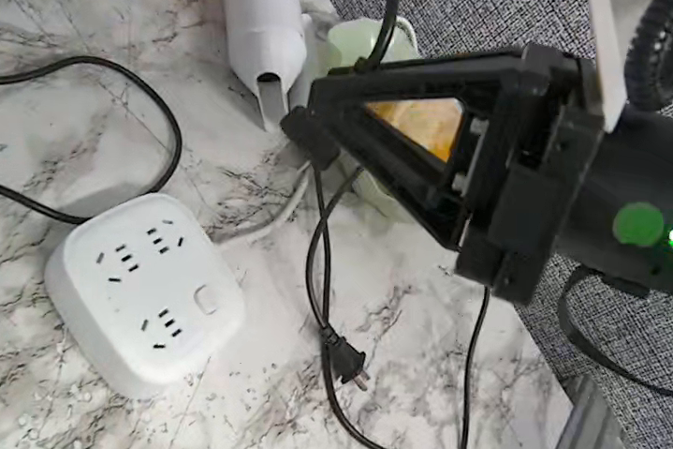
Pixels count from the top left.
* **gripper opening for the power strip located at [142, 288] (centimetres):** 9.8
